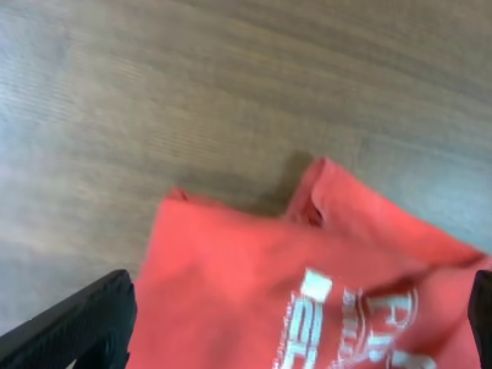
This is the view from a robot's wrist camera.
Query: In the direction the gripper is pointing, how far off is the red cloth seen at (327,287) (inches)? Leave out the unit.
Result: 3.7
Query: Which way, and how far, should the hand shift sideways to be centered on the red cloth (inches)?
Result: 0.5 right
